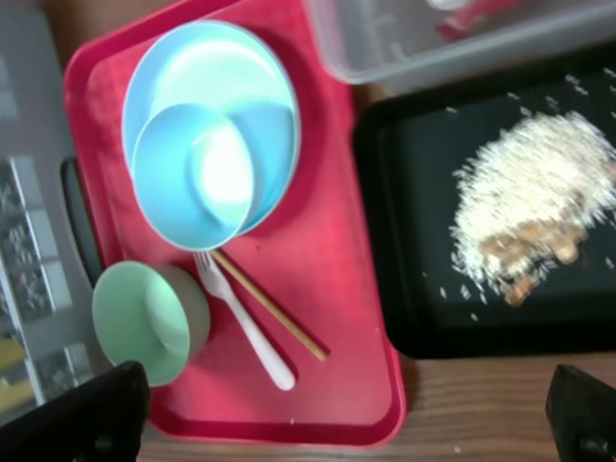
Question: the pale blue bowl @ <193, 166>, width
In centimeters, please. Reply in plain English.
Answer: The real-world width of the pale blue bowl @ <193, 166> is close to 10.5cm.

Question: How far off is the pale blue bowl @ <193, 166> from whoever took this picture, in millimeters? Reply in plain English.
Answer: Looking through the camera, the pale blue bowl @ <193, 166> is about 388mm away.

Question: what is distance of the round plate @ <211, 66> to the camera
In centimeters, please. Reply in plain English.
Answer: From the lens, the round plate @ <211, 66> is about 36.1cm away.

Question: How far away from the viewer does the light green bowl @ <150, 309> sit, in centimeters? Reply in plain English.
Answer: The camera sees the light green bowl @ <150, 309> at a depth of 43.6cm.

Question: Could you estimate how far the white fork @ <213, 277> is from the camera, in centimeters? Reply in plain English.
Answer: The camera is separated from the white fork @ <213, 277> by 39.5cm.

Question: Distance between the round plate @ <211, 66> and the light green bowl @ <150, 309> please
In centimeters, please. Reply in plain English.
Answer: The Euclidean distance from the round plate @ <211, 66> to the light green bowl @ <150, 309> measures 25.4cm.

